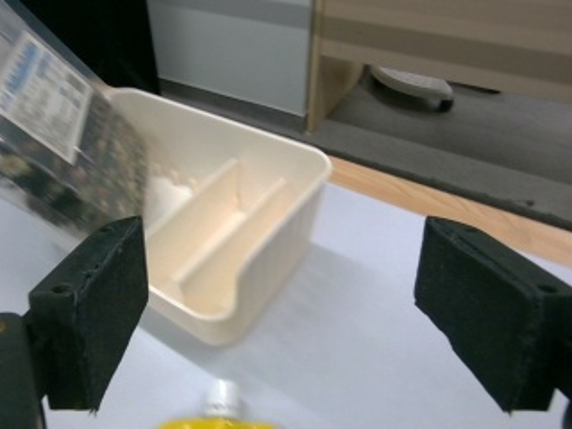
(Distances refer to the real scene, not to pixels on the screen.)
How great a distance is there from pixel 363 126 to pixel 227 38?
0.658m

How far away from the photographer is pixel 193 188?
380mm

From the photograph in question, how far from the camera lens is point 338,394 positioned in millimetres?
252

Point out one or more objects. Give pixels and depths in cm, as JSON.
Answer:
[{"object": "packet", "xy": [24, 117], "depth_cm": 22.7}, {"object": "bin", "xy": [247, 235], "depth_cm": 28.4}]

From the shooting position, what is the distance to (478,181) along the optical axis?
1.411 metres

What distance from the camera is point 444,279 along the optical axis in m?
0.090

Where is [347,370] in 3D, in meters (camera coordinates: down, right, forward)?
(0.104, 0.040, 0.263)

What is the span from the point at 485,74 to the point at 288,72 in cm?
65.2

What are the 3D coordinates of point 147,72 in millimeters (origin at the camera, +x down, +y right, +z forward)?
(-577, -563, 1523)

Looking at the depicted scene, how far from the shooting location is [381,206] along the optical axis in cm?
38.4

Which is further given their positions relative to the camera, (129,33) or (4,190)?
(129,33)

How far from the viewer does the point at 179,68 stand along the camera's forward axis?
1690mm

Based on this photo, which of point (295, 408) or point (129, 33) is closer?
point (295, 408)

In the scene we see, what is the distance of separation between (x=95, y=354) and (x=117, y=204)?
0.746 ft

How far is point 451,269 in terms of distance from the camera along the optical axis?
0.287ft

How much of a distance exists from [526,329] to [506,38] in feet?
4.330

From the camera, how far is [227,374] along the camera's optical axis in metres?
0.256

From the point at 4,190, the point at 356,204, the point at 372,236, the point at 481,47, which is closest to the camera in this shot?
the point at 4,190
